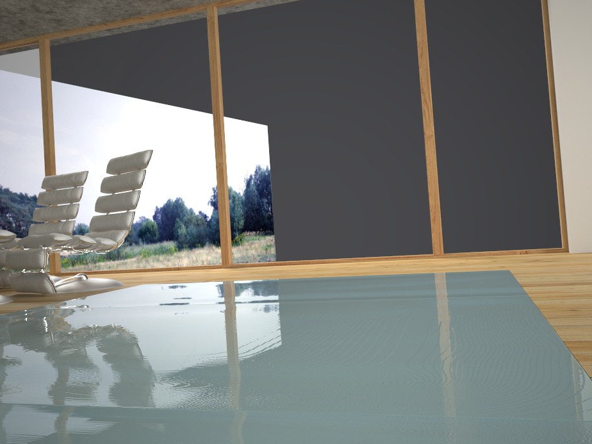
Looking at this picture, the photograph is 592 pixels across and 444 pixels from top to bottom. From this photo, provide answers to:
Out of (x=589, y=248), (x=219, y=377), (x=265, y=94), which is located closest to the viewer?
(x=219, y=377)

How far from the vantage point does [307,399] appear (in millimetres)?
1097

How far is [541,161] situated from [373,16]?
1.83 meters

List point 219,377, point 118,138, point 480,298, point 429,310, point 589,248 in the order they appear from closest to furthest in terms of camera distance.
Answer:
point 219,377, point 429,310, point 480,298, point 589,248, point 118,138

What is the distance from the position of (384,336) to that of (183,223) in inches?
154

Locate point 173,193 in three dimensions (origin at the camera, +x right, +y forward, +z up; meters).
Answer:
(-1.15, 5.35, 0.27)

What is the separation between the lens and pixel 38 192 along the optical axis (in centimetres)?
2051

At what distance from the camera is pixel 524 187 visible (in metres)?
4.45

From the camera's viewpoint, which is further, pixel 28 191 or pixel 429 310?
pixel 28 191

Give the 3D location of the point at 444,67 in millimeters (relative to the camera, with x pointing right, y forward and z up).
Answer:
(1222, 4613, 1267)

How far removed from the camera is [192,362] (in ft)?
4.85

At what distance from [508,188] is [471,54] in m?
1.12

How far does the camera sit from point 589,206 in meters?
4.18

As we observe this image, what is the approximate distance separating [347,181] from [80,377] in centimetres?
366

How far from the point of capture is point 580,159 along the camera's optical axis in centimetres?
419

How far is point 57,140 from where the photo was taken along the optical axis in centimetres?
572

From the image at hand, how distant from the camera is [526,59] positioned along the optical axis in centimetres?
443

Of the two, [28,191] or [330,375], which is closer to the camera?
[330,375]

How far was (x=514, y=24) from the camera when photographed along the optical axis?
14.6ft

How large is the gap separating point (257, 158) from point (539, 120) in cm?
237

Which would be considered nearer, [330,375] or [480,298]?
[330,375]

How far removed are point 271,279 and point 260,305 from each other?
1216mm

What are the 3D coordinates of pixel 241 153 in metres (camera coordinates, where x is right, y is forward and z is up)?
(-0.49, 5.14, 0.62)
